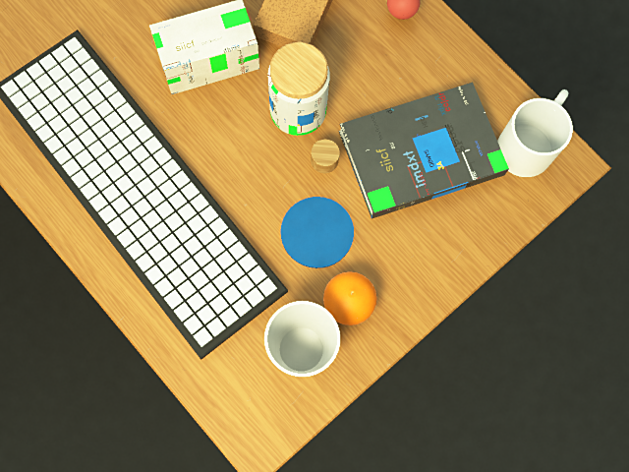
* **the cylinder near (324,155) camera distance (cm):** 105.4
* **the jar near (298,88) camera range (cm):** 97.2
* **range to the keyboard near (141,194) (cm):** 105.0
* **the mug near (537,134) distance from viewpoint (cm):** 109.4
* **farther of the spot at (86,294) and the spot at (466,150):** spot at (86,294)
* **depth diff the spot at (57,282) - the spot at (188,42) (cm):** 60.4
* **the cylinder near (324,155) to the mug near (537,134) dist (cm):** 27.4
* **the spot at (375,177) distance from viewpoint (cm):** 105.3
